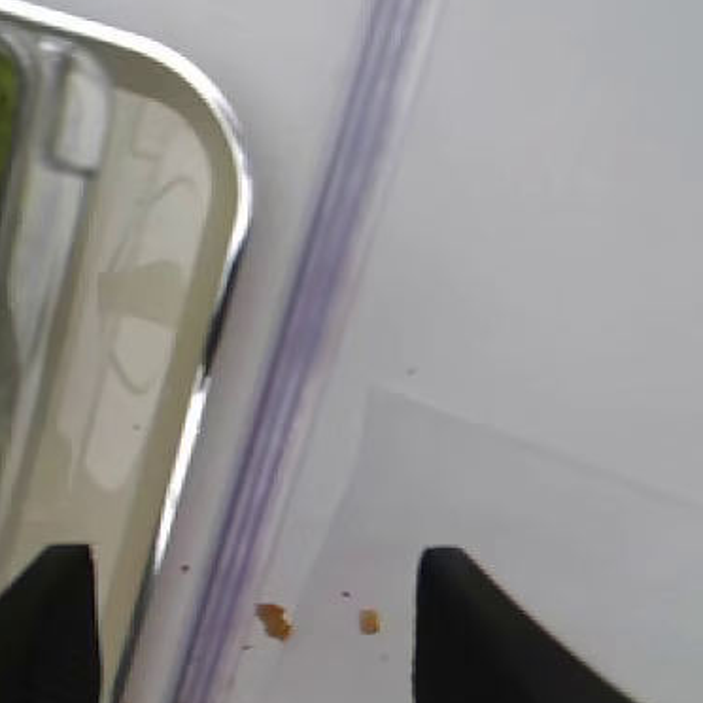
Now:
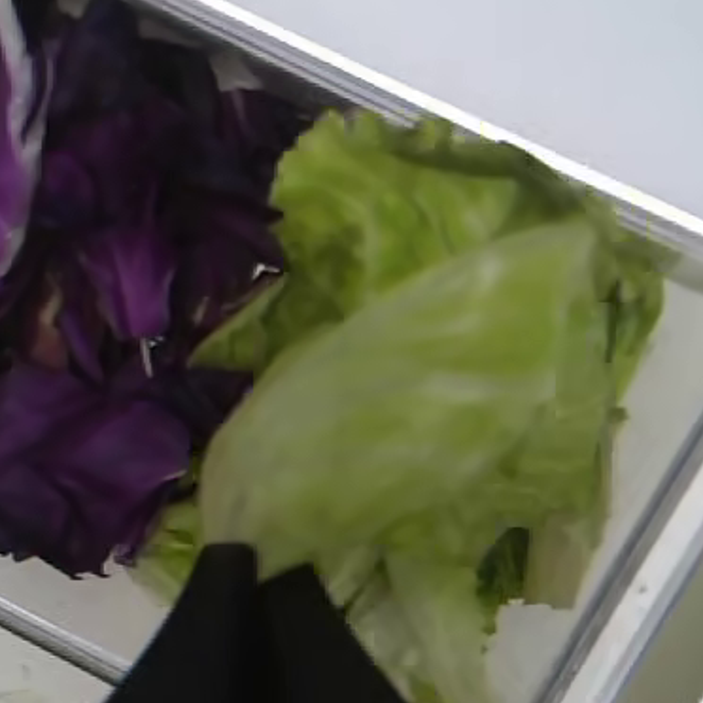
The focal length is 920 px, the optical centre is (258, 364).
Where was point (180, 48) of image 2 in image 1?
out of view
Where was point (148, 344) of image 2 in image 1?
out of view
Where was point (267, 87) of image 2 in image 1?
out of view
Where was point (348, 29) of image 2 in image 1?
out of view
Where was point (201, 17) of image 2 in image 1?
out of view
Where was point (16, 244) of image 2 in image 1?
out of view
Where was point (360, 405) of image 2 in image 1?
out of view
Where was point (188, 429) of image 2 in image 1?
out of view
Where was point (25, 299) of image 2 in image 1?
out of view
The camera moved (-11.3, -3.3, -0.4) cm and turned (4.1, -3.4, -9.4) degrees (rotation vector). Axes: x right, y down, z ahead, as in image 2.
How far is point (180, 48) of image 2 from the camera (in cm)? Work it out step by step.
Match in image 1: out of view, so can't triangulate
Depth by eye ≈ 20.7 cm
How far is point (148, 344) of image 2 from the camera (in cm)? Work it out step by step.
Match in image 1: out of view, so can't triangulate
Depth by eye ≈ 21.5 cm
